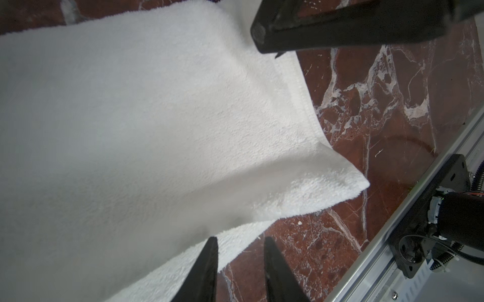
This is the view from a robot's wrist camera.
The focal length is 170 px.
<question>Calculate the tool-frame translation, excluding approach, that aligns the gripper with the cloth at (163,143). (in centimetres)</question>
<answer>5.1 cm left and 4.0 cm up</answer>
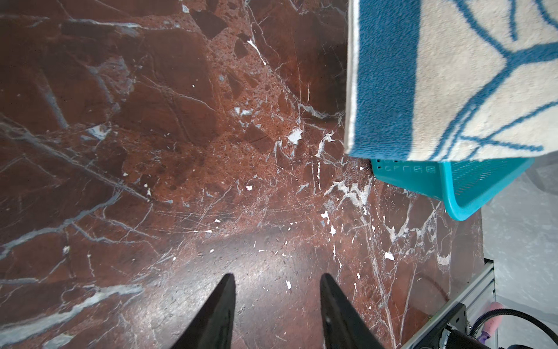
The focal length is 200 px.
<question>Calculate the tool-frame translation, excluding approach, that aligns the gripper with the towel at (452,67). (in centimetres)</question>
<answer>13.2 cm right and 8.9 cm up</answer>
